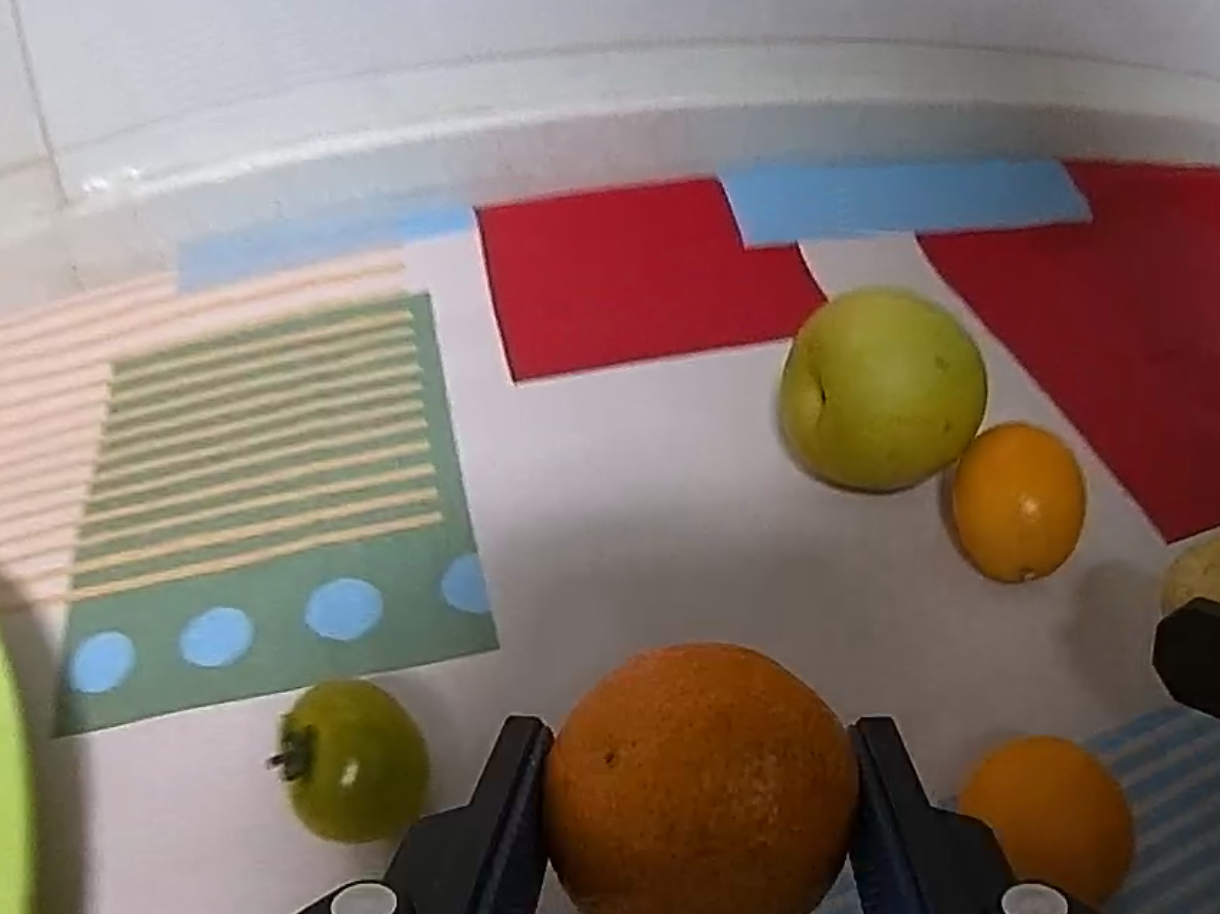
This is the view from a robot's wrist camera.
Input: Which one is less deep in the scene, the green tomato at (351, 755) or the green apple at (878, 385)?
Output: the green tomato
